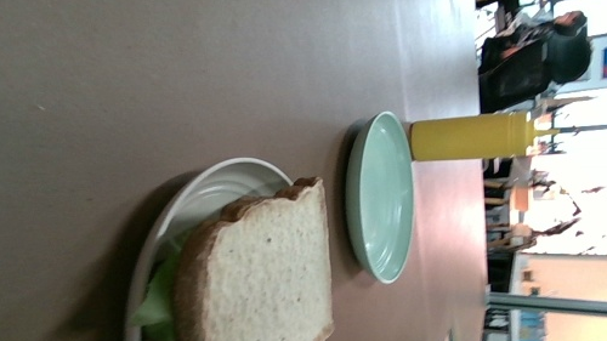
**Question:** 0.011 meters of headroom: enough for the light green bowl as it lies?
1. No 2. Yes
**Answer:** 1

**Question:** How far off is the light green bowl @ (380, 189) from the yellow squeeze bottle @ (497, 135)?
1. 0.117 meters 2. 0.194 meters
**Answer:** 2

